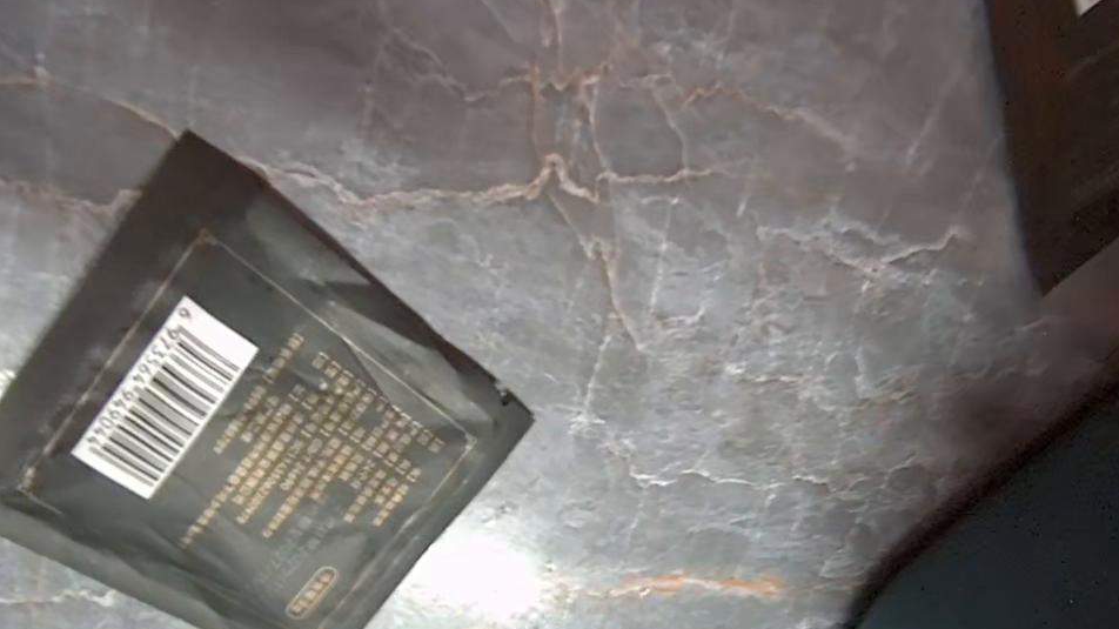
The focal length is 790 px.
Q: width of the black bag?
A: 8.8 cm.
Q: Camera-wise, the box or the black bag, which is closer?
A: The black bag.
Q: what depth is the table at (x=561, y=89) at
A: 15.0 cm.
